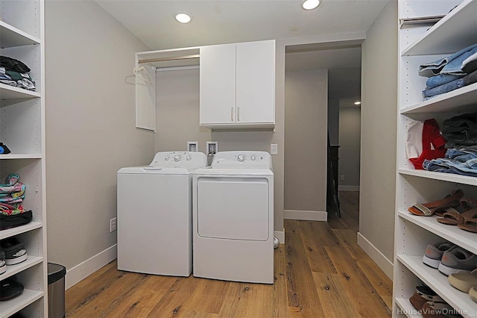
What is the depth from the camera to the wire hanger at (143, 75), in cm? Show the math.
Opposite edges: (141, 65), (141, 83)
Actual size across the view ≈ 20.3 cm
Size in the image = 83 - 65 = 18 px
Focal length ≈ 230 px
Distance = focal length * actual size / size in the image = 230 * 20.3 / 18 = 259.4 cm
